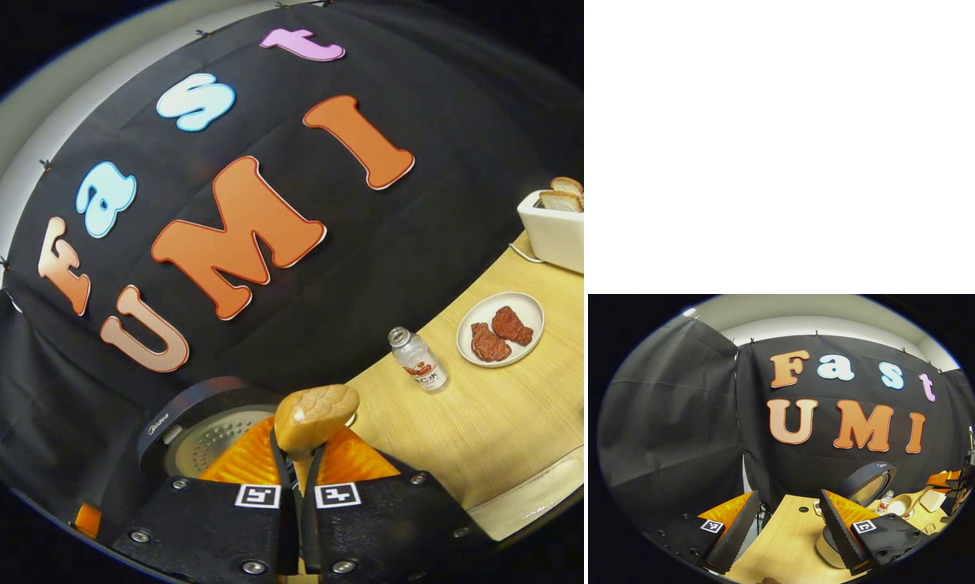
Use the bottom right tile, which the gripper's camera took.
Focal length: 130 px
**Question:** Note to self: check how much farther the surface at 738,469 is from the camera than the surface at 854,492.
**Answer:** About 26.7 inches

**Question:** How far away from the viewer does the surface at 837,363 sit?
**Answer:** About 25.7 inches

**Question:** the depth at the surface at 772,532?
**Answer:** About 17.4 inches

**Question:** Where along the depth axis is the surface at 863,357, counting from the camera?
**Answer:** About 22.5 inches

